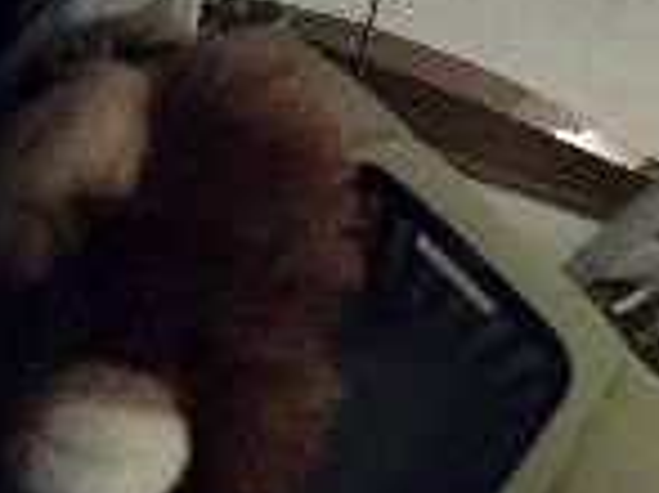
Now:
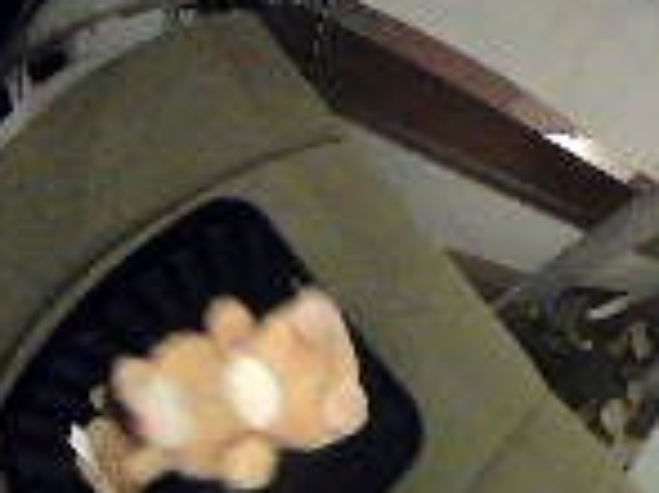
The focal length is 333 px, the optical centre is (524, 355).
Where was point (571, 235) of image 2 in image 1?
[590, 229]
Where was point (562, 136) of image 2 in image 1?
[568, 132]
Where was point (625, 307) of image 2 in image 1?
[649, 295]
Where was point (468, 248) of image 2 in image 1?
hidden
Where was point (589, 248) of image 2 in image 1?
[609, 240]
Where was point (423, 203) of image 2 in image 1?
hidden
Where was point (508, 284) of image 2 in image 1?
hidden
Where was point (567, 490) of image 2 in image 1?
[657, 446]
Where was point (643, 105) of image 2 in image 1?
[646, 91]
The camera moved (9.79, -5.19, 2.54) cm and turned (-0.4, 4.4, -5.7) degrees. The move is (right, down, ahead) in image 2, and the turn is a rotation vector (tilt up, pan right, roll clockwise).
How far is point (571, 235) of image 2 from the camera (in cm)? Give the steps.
In image 1: (590, 229)
Lens distortion: small
With the camera's turn undone = (590, 229) rotated by (0.4, -4.4, 5.7) degrees = (576, 234)
Shift in x = 576 - 571 = 5 px, too small to triangulate
Depth by eye ≈ 507.5 cm
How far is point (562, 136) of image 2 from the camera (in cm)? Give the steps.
In image 1: (568, 132)
Lens distortion: too large to triangulate
Depth by eye ≈ 417.0 cm
